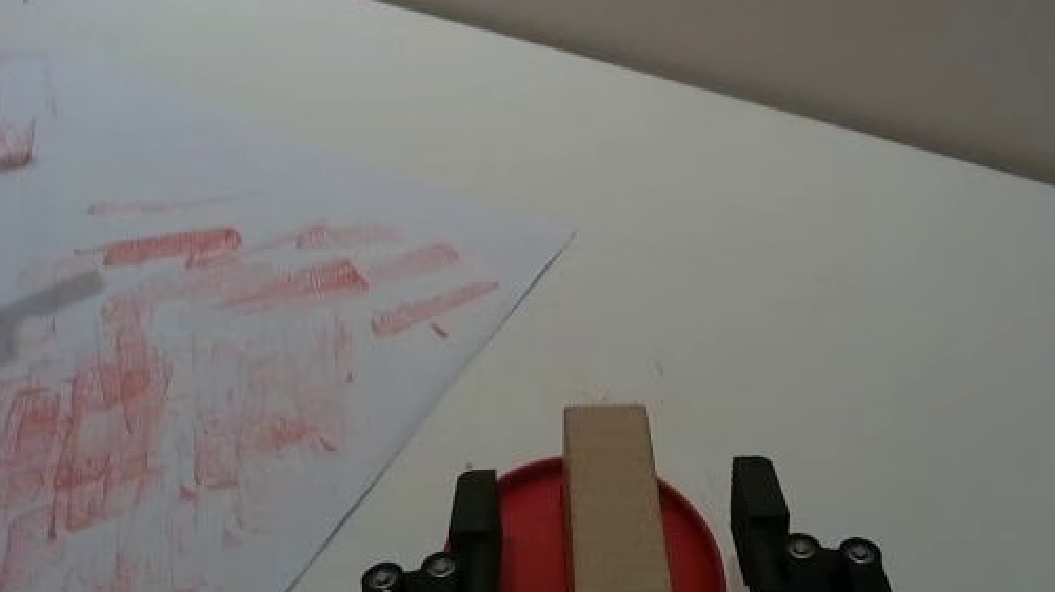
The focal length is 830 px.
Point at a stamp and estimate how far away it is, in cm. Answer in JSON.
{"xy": [620, 536], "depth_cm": 15.1}
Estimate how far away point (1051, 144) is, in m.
0.33
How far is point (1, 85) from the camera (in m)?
0.35
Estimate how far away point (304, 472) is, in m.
0.22
